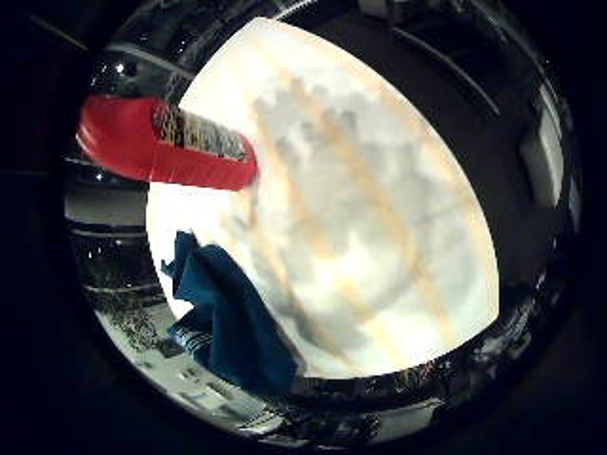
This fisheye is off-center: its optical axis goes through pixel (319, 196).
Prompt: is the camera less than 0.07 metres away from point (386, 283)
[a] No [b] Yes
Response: a

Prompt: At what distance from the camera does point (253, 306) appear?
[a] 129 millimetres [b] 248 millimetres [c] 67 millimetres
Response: a

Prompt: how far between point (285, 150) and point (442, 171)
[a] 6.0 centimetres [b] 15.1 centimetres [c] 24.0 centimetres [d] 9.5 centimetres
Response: b

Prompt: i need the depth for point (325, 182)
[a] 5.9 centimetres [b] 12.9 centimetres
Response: b

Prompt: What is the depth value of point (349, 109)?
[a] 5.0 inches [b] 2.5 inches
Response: a

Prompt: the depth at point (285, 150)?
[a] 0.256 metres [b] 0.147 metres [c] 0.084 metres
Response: b

